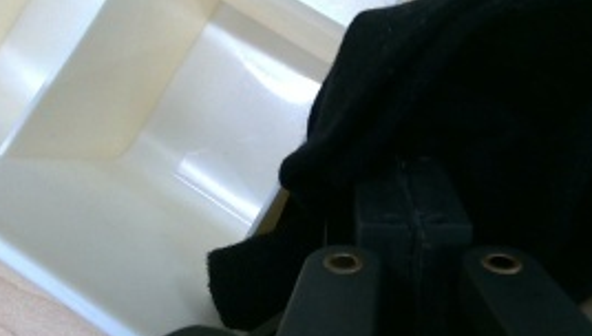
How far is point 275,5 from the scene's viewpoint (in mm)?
119

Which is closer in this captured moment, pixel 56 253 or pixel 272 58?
pixel 56 253

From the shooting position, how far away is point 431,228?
7.0cm

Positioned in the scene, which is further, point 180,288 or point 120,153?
point 120,153

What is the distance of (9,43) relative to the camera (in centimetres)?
16.7

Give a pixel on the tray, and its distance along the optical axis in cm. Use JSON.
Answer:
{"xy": [25, 222], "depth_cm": 9.1}

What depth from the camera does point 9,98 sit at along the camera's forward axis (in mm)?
166

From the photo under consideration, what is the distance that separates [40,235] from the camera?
89 mm

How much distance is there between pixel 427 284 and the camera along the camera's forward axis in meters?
0.073

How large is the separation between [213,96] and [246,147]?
19mm

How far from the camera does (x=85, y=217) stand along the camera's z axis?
0.108 metres

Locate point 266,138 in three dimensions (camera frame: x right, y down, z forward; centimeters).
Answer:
(-0.9, -0.9, 15.1)

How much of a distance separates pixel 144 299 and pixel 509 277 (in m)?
0.061

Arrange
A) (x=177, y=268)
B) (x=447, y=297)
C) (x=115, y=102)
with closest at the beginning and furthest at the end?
(x=447, y=297) → (x=177, y=268) → (x=115, y=102)

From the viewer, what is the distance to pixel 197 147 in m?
0.155

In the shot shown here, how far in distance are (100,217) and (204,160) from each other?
46 mm

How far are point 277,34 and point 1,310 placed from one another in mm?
124

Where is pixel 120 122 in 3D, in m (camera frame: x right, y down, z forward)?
(-0.050, -0.013, 0.145)
